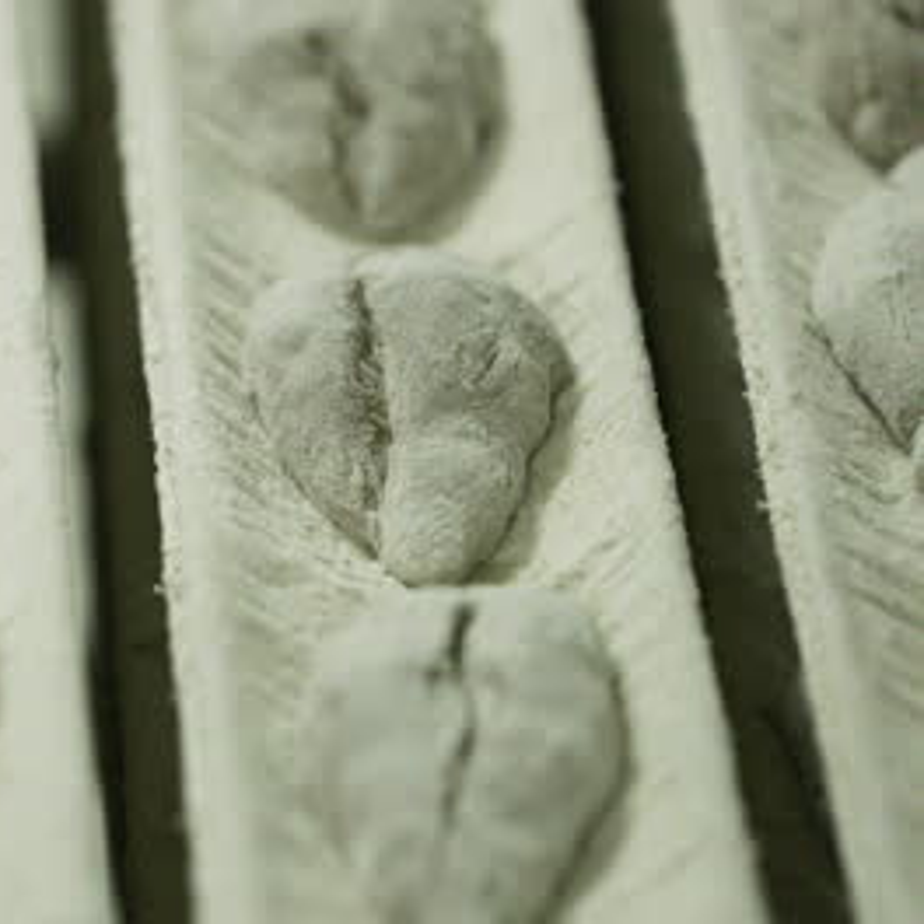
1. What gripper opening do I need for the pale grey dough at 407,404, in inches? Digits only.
3.5
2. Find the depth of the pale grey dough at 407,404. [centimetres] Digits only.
92.1
